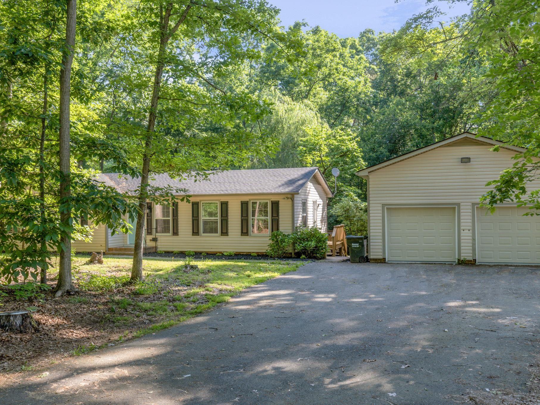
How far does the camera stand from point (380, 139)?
90.7 ft

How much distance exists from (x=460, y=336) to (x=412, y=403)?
2.63 meters

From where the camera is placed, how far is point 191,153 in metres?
10.1

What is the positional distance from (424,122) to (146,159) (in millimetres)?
20119

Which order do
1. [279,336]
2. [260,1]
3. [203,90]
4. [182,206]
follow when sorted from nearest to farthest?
1. [279,336]
2. [260,1]
3. [203,90]
4. [182,206]

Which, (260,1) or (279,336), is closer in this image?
(279,336)

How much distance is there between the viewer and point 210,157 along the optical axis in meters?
10.8

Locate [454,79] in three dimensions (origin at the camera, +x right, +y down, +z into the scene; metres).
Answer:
(9.76, -6.52, 22.25)

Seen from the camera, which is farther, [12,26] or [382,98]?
[382,98]

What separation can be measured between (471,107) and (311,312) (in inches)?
579

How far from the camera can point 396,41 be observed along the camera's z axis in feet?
41.7

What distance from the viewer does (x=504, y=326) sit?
6.64 metres

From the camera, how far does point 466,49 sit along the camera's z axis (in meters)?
8.93

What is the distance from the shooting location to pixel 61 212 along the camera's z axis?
6625mm

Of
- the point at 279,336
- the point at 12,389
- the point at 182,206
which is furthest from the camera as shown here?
the point at 182,206

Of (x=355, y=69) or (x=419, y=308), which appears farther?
(x=355, y=69)

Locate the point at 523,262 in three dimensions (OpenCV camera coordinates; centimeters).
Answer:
(839, 197, 1382)

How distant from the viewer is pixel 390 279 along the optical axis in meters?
11.6

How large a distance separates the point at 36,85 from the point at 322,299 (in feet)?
23.6

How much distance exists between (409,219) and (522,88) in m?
9.64

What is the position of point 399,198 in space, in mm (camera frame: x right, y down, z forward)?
(4548, -134, 14784)

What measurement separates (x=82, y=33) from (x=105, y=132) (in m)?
1.99

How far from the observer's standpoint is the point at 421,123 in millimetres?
25642
